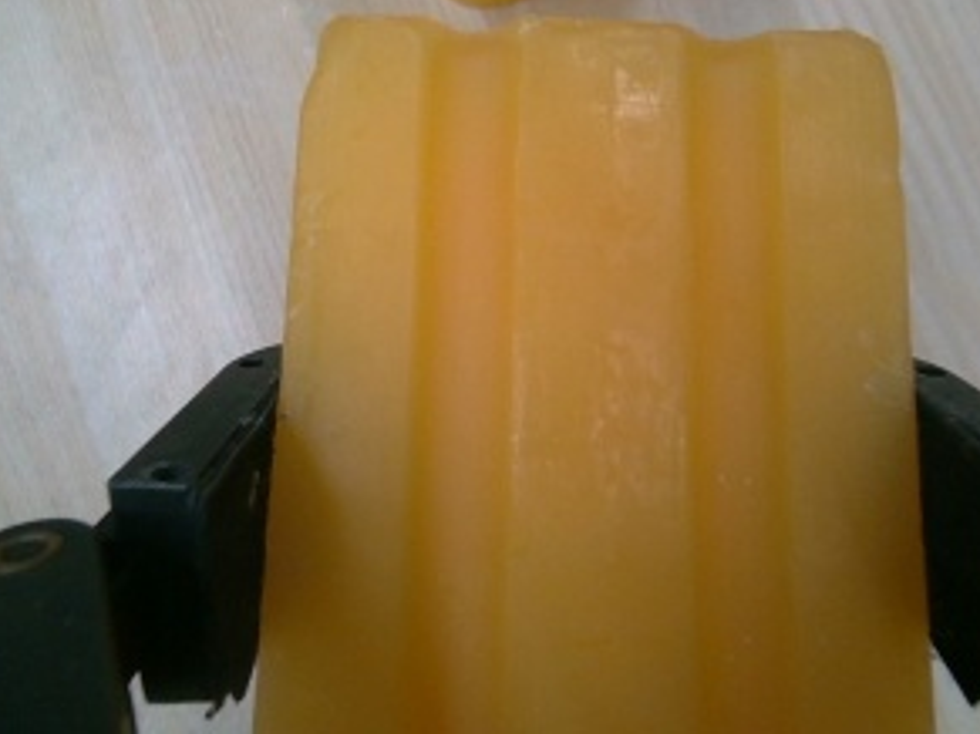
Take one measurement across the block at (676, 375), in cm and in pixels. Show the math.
Actual size ≈ 6.6 cm
Endpoints: (284, 375), (914, 375)
Size in pixels = 914 - 284 = 630 px
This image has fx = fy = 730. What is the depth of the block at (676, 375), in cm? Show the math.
Depth = focal length * actual size / size in pixels = 730 * 6.6 / 630 = 7.6 cm
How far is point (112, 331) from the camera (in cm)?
15.8
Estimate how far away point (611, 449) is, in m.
0.074
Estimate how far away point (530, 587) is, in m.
0.072
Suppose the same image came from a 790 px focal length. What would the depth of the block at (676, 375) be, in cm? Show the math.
Depth = focal length * actual size / size in pixels = 790 * 6.6 / 630 = 8.3 cm
